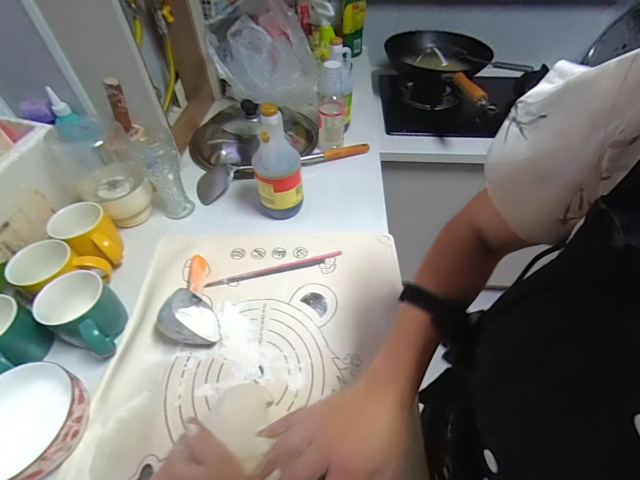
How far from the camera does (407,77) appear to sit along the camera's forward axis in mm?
1121

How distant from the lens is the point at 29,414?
405mm

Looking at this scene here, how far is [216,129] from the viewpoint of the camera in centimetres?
80.1

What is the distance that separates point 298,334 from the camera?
0.49 m

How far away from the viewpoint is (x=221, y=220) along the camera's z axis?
666 mm

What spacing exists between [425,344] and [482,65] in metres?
1.04

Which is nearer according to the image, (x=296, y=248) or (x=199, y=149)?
(x=296, y=248)

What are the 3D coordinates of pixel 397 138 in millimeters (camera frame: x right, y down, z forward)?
(246, -321, 1016)

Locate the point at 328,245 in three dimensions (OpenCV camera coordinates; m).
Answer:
(0.016, 0.010, 0.600)

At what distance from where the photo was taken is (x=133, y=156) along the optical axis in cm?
54.3

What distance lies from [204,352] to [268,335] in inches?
3.68

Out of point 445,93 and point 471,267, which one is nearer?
point 471,267

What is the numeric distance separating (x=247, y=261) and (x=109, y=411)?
28.4cm

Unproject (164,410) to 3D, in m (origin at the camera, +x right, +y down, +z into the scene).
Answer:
(-0.203, 0.224, 0.419)

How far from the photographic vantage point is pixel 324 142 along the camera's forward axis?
30.97 inches

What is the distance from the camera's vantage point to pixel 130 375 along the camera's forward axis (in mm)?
451

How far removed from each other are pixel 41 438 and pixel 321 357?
368 mm

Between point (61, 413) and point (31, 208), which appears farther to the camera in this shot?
point (31, 208)

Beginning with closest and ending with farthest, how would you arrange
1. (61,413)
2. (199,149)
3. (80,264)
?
1. (61,413)
2. (80,264)
3. (199,149)

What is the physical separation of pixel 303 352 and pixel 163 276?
28.5 cm

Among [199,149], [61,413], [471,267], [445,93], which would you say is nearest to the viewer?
[471,267]

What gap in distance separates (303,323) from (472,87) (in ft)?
2.91

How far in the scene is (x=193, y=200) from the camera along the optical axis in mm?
672
